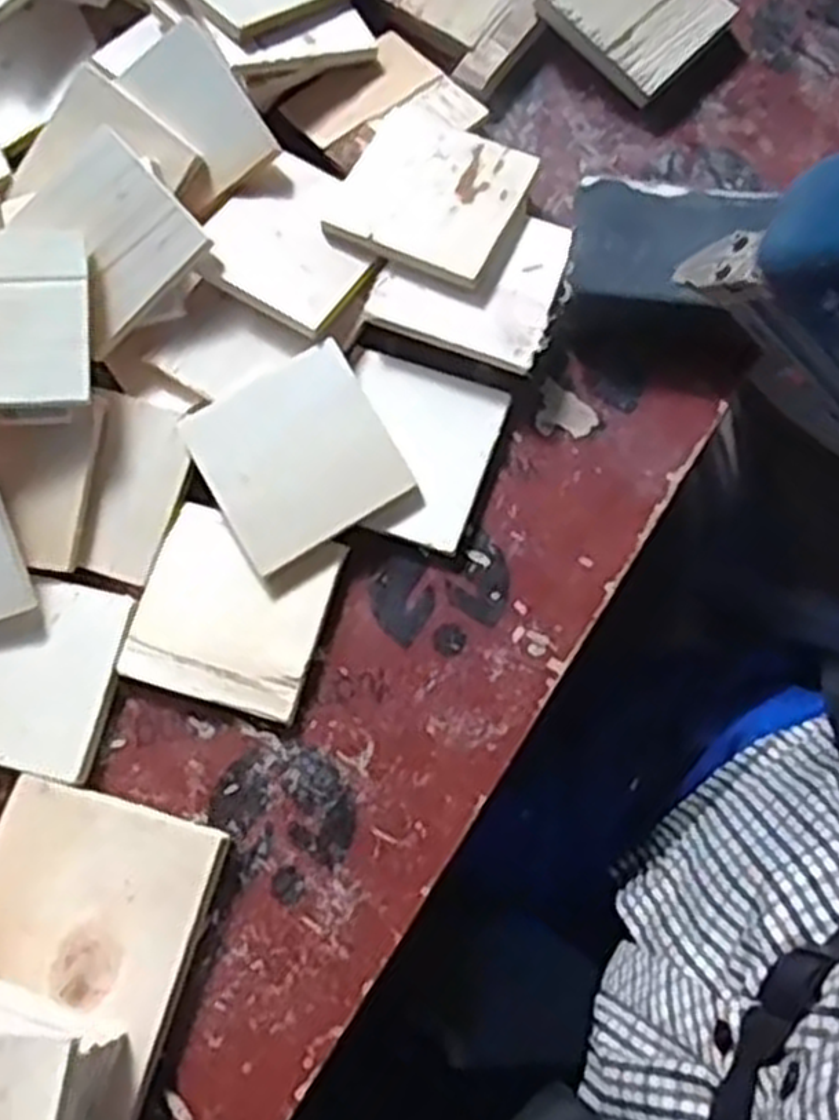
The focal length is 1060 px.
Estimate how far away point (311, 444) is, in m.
0.522
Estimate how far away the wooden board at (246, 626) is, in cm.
52.2
